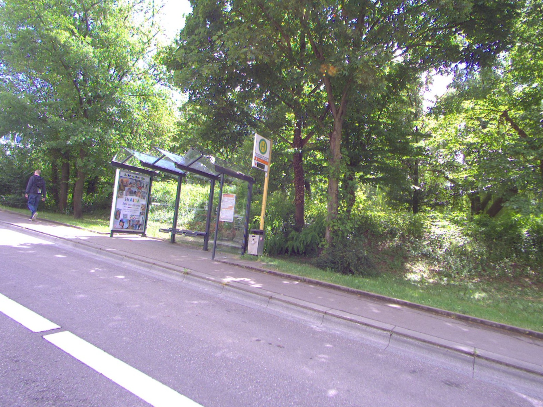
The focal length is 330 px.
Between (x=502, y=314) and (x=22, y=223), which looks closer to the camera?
(x=502, y=314)

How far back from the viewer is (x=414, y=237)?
42.2ft

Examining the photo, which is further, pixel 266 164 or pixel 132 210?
pixel 132 210

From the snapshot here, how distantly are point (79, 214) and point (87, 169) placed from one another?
7.31ft

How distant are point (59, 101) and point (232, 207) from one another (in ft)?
30.8

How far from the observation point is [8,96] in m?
12.5

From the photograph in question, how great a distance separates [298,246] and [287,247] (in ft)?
1.31

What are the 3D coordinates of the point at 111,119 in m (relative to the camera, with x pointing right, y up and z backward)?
(-7.30, 3.66, -15.47)

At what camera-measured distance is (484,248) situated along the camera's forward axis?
36.7 feet

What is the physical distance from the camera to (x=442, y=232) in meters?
12.2

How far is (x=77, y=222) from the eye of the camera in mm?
14644

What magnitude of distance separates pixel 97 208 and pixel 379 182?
18017 mm

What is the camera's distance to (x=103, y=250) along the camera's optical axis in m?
8.20

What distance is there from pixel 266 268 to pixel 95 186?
65.4ft

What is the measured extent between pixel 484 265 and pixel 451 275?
1278 millimetres

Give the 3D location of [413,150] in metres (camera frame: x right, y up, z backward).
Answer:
(4.52, 1.63, -10.63)

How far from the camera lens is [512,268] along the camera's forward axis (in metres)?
10.1

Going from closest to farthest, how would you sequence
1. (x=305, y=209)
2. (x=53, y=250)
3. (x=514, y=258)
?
(x=53, y=250) → (x=514, y=258) → (x=305, y=209)

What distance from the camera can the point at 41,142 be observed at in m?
15.9

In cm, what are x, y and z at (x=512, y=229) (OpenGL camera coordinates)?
(897, -94, -1229)

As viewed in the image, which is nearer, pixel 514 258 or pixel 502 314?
pixel 502 314

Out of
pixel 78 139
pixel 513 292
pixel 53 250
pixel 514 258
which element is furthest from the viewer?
pixel 78 139

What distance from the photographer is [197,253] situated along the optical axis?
993cm
